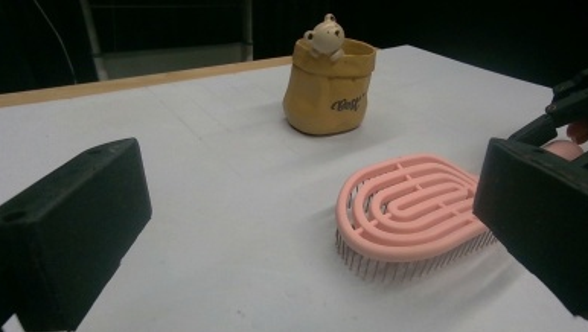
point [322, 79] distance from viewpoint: 0.29m
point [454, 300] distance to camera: 0.18m
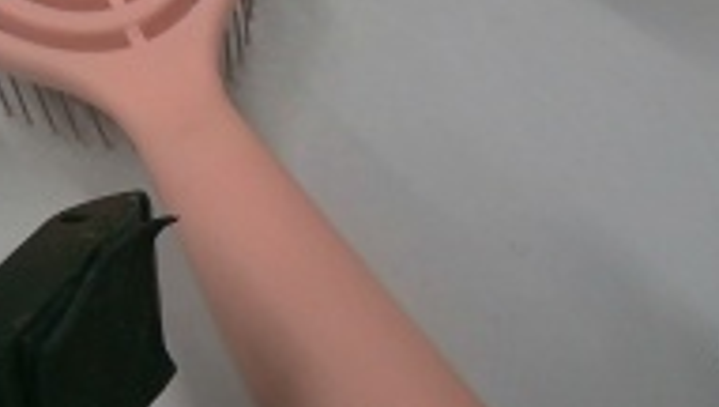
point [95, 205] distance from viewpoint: 0.09m
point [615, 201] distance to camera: 0.17m
